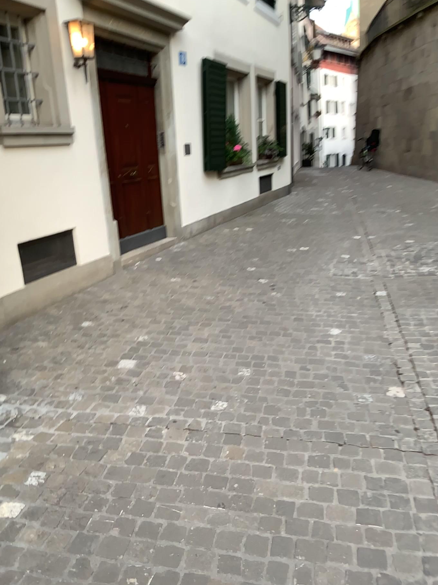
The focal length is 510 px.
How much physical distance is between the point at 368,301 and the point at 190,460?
2.63 meters

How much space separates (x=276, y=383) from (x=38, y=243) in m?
2.48

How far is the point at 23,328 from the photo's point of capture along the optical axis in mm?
4038

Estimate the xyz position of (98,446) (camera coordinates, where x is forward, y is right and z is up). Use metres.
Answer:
(2.53, -0.59, -0.76)

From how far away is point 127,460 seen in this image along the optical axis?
7.93ft

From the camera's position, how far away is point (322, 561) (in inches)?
72.1

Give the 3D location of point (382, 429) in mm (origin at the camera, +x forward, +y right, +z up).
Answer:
(2624, 835, -697)

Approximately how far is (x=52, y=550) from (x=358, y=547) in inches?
44.7

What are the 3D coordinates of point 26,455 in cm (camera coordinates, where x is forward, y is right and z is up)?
(247, -93, -78)

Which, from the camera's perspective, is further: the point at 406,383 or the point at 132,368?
the point at 132,368

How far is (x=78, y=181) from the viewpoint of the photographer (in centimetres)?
495

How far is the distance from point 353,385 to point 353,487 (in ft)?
3.00

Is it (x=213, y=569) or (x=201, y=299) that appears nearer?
(x=213, y=569)

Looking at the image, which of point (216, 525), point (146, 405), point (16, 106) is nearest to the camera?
point (216, 525)

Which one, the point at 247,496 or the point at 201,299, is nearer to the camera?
the point at 247,496

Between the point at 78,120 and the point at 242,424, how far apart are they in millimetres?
3597

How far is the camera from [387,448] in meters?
2.47

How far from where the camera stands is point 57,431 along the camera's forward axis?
2.66 meters

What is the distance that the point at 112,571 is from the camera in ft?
5.94

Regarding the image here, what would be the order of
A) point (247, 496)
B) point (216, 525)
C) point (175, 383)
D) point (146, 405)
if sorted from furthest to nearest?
point (175, 383) → point (146, 405) → point (247, 496) → point (216, 525)

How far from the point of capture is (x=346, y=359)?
3.40 m

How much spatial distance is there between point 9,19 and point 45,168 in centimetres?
115

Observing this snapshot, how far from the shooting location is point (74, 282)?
15.9 feet
